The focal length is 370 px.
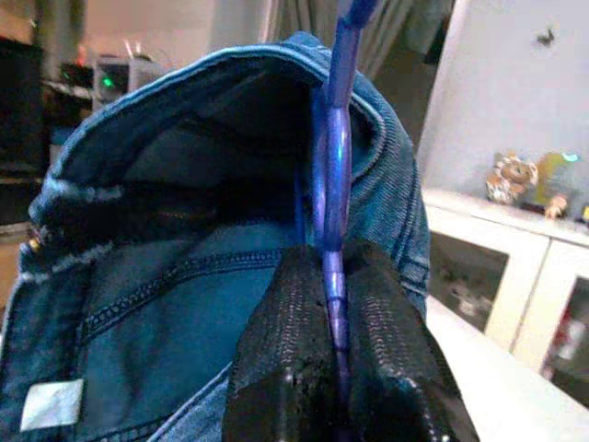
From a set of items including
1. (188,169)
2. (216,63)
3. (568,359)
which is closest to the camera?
(216,63)

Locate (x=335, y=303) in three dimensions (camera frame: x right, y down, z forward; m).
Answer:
(0.008, 0.017, 0.073)

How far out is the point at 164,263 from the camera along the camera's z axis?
0.167 m

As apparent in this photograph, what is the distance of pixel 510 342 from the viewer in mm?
868

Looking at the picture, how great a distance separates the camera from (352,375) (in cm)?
6.2

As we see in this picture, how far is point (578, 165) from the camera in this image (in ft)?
3.271

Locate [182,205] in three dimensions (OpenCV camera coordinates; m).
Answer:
(-0.051, -0.006, 0.167)

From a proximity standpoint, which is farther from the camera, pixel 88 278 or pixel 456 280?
pixel 456 280

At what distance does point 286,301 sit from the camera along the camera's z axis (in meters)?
0.067

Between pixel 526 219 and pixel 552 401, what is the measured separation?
474mm

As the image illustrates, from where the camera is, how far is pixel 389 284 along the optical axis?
7.1cm

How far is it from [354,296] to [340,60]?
4.6cm

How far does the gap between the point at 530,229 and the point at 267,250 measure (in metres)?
0.853

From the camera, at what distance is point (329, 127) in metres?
0.079

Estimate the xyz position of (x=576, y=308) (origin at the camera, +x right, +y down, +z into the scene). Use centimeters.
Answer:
(62.1, 19.8, 81.3)

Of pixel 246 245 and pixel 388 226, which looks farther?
pixel 246 245

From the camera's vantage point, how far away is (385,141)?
111mm

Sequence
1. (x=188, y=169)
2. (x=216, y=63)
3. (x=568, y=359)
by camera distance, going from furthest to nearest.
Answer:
(x=568, y=359)
(x=188, y=169)
(x=216, y=63)

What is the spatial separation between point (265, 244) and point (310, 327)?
0.114 meters

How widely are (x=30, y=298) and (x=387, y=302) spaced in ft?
0.499

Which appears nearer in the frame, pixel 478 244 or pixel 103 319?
pixel 103 319

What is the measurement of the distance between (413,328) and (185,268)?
0.129 metres

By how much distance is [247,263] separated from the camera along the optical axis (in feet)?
0.572
